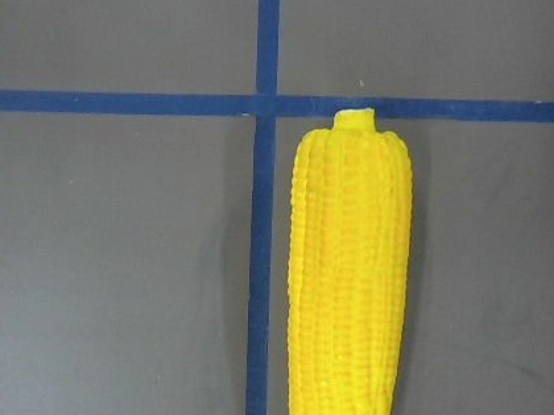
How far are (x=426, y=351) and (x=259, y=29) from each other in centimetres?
17.1

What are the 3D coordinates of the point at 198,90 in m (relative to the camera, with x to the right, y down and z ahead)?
(-0.037, -0.055, 0.286)

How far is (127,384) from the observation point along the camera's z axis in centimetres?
28.3

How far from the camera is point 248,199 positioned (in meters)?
0.288

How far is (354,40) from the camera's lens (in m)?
0.291

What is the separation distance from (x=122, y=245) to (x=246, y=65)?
10.3 centimetres

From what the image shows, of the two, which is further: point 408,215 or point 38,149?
point 38,149

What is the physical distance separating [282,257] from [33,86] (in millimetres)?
142

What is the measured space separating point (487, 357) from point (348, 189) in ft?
0.380

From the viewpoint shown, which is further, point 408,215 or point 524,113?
point 524,113

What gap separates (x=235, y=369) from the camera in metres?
0.287

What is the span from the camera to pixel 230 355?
0.942 ft

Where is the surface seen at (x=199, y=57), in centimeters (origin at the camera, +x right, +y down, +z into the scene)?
(-3.6, -7.0, 28.6)

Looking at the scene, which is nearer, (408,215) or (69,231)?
(408,215)

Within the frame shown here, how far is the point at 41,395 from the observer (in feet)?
0.921

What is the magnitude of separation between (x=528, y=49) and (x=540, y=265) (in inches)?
4.02

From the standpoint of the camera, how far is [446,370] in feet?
0.964

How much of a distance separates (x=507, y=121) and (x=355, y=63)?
7.6 cm

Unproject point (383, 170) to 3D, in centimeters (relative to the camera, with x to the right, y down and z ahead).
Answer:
(4.2, -1.5, 24.9)

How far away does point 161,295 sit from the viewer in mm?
285

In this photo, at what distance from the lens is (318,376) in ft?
0.822
